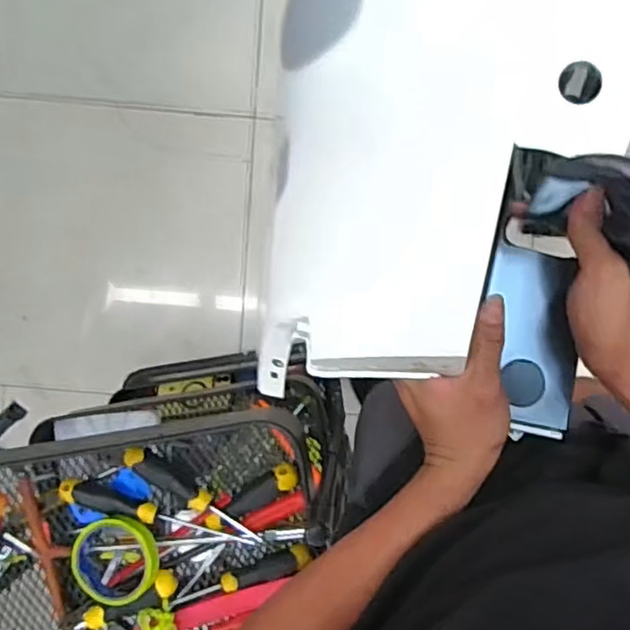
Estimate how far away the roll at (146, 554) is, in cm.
70.6
